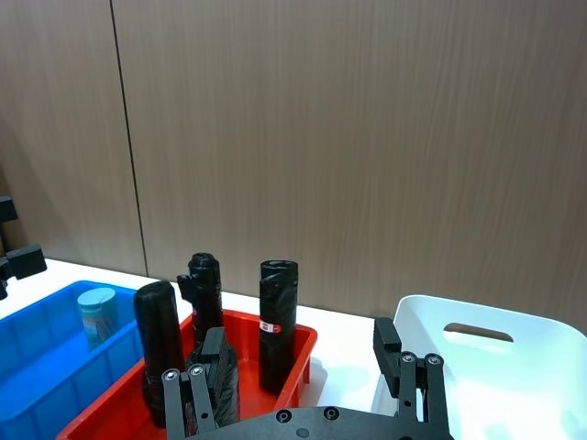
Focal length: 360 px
Identify the one closer to the camera: the point at column 160, row 330 or the point at column 342, row 82. The point at column 160, row 330.
Pick the farther one: the point at column 105, row 427 or the point at column 554, row 358. The point at column 554, row 358.
Compute the depth of the point at column 556, row 203 in camera coordinates. 48.3 cm.
Distance between the point at column 342, row 82 and the point at column 554, row 358 please 44.1 cm.
Tell me the distance from the viewpoint to the point at column 409, row 204. 54.6 cm.
How far away does the point at column 146, row 414 sit from the point where this was shot? 41.0 cm.
how far away is the point at column 556, row 203 from the point at column 146, row 414 58.3 cm.
